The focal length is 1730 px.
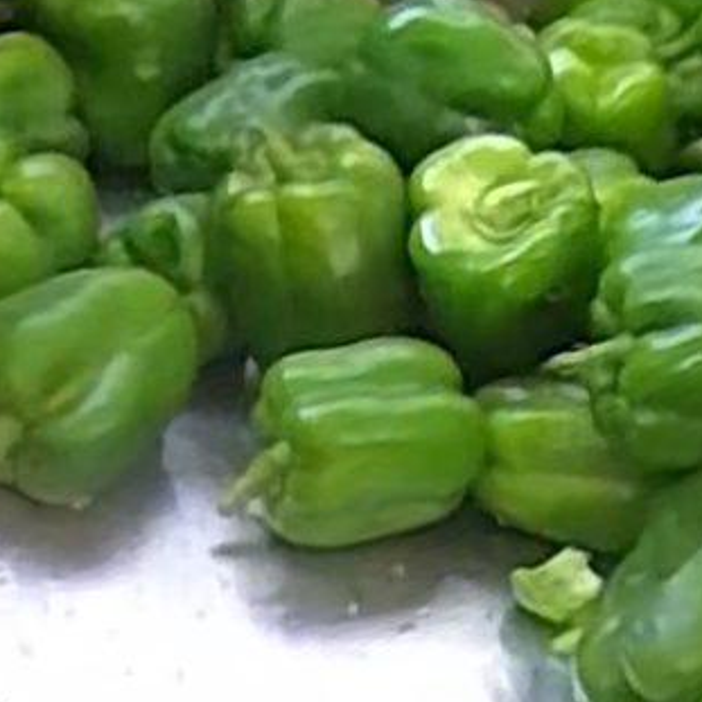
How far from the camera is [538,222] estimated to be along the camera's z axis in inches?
28.56

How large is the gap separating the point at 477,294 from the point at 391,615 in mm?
137

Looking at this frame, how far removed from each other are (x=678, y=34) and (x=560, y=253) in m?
0.295

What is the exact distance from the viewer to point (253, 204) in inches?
28.91

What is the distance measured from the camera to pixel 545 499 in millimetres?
721

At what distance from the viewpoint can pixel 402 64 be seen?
78.9 cm

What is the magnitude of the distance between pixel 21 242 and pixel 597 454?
269 mm

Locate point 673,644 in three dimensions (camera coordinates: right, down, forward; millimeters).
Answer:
(117, 106, 621)

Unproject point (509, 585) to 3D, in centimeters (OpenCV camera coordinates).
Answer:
(6.5, 9.6, 70.8)

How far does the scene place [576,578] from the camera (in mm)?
700

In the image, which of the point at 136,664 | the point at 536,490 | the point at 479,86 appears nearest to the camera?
the point at 136,664

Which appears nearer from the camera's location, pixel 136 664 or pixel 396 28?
pixel 136 664

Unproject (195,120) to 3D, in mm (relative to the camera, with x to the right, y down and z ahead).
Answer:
(-75, -111, 842)

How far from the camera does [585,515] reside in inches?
28.21

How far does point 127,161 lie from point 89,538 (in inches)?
10.56

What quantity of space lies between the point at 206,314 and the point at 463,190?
0.431 feet

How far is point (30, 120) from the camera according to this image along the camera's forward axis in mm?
864

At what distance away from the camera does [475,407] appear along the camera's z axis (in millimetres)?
717

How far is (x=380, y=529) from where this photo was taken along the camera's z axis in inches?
27.85

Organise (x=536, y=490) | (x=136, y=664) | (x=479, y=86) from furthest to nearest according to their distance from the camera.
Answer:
1. (x=479, y=86)
2. (x=536, y=490)
3. (x=136, y=664)

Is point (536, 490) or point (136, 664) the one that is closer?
point (136, 664)

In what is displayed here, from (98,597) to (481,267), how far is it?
0.207 metres
